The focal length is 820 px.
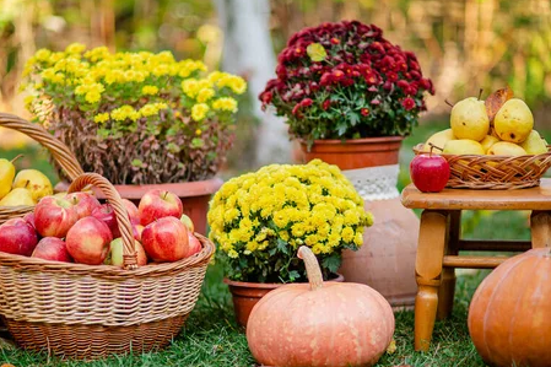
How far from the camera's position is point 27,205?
307 centimetres

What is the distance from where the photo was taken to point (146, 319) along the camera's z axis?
275 centimetres

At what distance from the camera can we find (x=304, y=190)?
10.0 ft

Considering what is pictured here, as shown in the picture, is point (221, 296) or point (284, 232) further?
point (221, 296)

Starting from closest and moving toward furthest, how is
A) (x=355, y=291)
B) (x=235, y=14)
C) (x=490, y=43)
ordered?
1. (x=355, y=291)
2. (x=235, y=14)
3. (x=490, y=43)

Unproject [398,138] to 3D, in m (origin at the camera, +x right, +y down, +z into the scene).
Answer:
(0.52, -0.19, 3.49)

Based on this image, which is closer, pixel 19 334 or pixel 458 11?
pixel 19 334

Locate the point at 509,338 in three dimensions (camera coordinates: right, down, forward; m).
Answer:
(0.69, 0.46, 2.44)

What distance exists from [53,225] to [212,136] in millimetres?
1218

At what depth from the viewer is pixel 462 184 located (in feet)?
9.49

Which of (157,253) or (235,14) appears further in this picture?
(235,14)

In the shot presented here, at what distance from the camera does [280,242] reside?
300 cm

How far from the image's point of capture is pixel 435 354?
2.78 metres

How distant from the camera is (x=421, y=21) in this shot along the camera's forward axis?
10473mm

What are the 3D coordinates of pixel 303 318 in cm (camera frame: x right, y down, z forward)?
(9, 42, 255)

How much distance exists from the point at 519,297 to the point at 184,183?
1688 mm

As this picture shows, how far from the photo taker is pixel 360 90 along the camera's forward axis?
3382 mm

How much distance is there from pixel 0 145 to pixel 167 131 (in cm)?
573

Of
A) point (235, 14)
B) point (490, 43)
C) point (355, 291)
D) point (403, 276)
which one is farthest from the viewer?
point (490, 43)

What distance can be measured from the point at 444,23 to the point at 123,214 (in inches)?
335

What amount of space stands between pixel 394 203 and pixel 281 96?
0.66 m

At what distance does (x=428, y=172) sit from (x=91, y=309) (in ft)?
4.00

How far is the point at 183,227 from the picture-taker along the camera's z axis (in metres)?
2.78
